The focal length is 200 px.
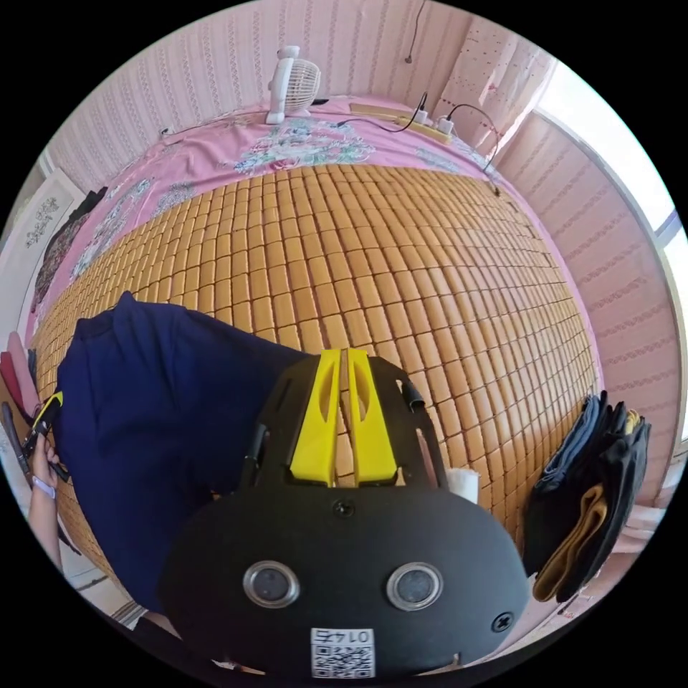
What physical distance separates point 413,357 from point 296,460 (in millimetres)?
163

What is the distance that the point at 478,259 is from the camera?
0.24 m

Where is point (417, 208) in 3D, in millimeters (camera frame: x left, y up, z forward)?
(-113, 223, 256)

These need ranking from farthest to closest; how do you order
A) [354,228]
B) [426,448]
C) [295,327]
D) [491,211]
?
[491,211]
[354,228]
[295,327]
[426,448]

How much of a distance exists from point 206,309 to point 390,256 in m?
0.23

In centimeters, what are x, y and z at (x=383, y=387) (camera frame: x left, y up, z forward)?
(-1.7, -1.6, 8.8)

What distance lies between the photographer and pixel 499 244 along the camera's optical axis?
257 mm

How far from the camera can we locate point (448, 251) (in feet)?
0.77

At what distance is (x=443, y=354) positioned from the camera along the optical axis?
20.0 cm

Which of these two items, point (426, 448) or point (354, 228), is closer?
point (426, 448)

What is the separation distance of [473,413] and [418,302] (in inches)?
5.41

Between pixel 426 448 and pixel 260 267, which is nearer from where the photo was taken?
pixel 426 448

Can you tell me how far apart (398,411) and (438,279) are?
20.5 cm

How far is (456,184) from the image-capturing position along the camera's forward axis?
0.29 metres

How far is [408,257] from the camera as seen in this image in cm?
22.6

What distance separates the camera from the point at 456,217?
0.26m

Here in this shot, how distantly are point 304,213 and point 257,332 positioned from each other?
177 mm

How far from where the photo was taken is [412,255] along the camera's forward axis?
0.745 ft

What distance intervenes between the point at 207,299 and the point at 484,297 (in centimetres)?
34.3

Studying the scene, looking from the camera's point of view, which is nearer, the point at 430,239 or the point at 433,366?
the point at 433,366

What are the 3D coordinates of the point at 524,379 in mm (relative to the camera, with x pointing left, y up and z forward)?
(-238, -37, 201)

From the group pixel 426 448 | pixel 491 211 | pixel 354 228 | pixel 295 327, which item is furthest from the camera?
pixel 491 211

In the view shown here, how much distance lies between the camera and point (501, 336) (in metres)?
0.21
